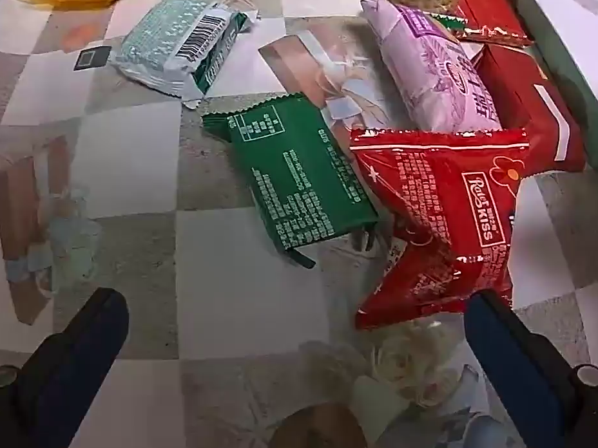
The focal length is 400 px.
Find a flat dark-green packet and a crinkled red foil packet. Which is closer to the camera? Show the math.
Flat dark-green packet: at (297, 177), depth ≈ 15.9 cm
Crinkled red foil packet: at (439, 226), depth ≈ 12.5 cm
Comparison: 12.5 < 15.9
Closer to the camera: crinkled red foil packet
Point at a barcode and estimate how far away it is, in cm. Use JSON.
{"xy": [190, 46], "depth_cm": 19.4}
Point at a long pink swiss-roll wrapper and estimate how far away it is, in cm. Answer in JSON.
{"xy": [432, 65], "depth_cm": 17.3}
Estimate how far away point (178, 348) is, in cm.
14.7
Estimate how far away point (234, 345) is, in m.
0.149
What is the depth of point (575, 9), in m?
0.276
